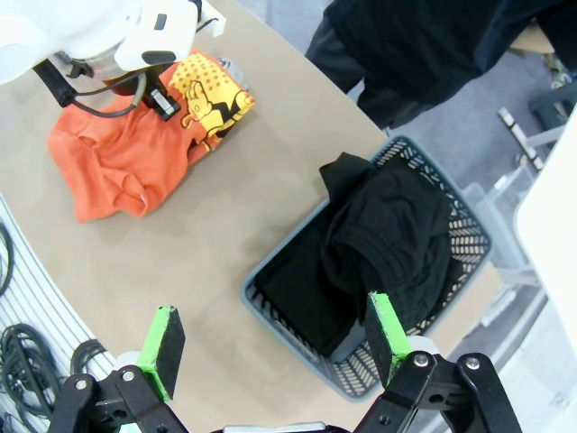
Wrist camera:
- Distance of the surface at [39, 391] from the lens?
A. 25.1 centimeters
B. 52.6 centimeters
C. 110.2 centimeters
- B
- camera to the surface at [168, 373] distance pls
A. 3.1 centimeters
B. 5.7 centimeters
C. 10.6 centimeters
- C
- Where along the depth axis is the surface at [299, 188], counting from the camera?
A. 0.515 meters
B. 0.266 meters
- A
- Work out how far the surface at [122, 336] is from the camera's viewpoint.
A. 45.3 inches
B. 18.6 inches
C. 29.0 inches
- B
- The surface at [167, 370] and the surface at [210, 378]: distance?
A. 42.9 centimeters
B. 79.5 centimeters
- A
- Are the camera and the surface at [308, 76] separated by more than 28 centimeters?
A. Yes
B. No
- A
